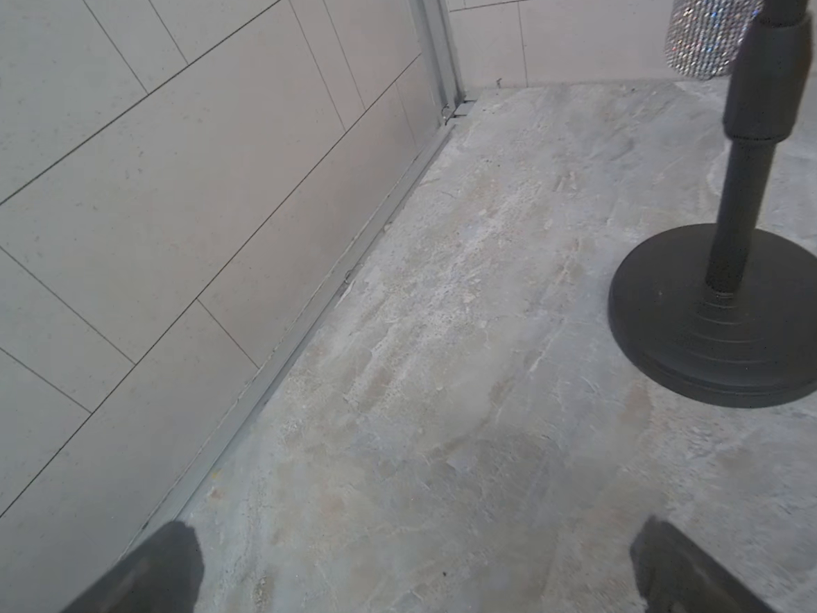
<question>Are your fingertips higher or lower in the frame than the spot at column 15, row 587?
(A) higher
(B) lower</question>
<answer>A</answer>
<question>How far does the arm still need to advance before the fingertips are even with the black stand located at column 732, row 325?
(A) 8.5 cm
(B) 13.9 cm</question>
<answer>B</answer>
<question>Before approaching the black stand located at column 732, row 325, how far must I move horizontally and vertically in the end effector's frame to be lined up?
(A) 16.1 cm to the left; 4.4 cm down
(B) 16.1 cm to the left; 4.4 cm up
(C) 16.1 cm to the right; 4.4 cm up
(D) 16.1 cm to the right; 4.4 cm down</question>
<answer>D</answer>
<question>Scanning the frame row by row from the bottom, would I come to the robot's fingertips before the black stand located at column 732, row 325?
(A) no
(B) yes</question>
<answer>B</answer>
